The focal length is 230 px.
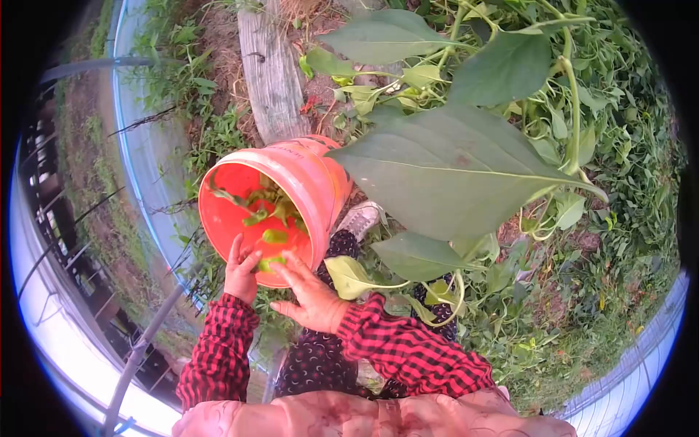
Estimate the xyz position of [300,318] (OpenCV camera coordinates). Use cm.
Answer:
(-7.3, 13.8, 28.8)

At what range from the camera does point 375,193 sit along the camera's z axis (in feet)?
0.449

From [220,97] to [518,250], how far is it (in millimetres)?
1259

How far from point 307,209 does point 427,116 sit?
287 millimetres

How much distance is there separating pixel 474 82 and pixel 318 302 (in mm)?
318

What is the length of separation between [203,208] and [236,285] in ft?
0.749

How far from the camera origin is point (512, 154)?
0.087 metres

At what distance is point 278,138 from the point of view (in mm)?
655

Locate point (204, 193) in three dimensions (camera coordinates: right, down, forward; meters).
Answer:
(-0.327, -0.060, 0.414)

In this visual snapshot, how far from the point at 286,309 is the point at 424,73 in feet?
1.462

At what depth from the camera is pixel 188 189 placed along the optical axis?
630mm

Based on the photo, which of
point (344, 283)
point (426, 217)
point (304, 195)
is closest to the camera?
point (426, 217)

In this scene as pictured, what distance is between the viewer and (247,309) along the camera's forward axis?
32.5 centimetres

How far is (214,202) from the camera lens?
0.459 metres

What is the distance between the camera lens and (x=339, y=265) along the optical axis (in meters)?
0.289

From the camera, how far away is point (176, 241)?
23.14 inches

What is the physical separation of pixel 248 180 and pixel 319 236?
33.9 cm

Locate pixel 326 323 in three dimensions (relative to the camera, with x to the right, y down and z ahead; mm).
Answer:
(-36, 138, 277)

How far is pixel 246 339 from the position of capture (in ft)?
1.015

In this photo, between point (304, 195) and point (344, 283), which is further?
point (304, 195)

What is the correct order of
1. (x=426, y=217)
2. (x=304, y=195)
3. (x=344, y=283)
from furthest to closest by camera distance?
(x=304, y=195), (x=344, y=283), (x=426, y=217)
